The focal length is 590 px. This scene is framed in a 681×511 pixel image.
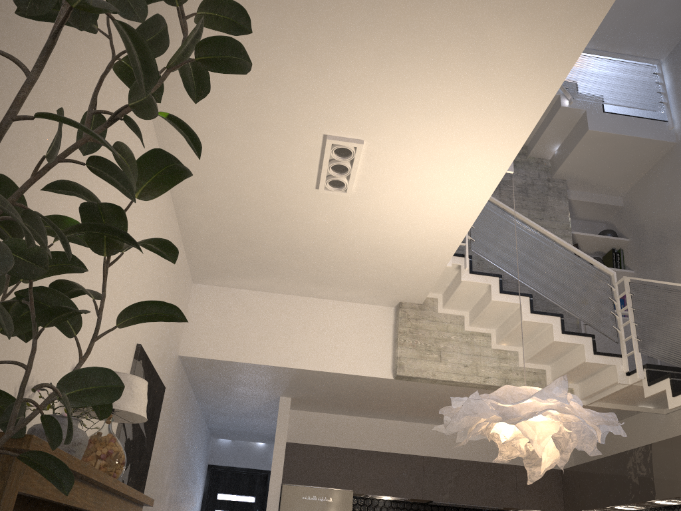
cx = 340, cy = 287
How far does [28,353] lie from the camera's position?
8.25 ft

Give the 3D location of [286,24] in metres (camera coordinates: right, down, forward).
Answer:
(-0.29, -1.43, 3.20)

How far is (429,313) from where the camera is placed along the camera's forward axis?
20.9ft

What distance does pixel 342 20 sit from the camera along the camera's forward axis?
314cm

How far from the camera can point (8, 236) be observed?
4.65 ft

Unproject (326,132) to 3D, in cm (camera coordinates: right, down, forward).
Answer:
(-10, -105, 397)

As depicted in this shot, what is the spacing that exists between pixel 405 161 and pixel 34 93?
252cm

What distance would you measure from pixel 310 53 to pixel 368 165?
107 cm

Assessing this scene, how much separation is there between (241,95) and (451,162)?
152 centimetres

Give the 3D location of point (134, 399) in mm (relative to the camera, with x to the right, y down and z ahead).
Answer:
(-1083, 585, 3090)

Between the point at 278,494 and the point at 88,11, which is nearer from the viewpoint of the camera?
the point at 88,11

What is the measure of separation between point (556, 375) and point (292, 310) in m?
2.85

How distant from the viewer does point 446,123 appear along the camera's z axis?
380cm

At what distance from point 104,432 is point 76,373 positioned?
1.80 meters

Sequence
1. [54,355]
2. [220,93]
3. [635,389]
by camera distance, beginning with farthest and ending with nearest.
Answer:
[635,389]
[220,93]
[54,355]

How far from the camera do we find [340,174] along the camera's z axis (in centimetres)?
435

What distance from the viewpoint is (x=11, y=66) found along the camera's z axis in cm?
209

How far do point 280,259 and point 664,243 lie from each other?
431cm

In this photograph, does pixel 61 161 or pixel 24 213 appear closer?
pixel 24 213

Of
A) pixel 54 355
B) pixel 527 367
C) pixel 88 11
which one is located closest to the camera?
pixel 88 11

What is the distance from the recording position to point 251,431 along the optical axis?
9.40m

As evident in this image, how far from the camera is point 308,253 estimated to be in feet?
18.2

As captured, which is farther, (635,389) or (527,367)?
(527,367)
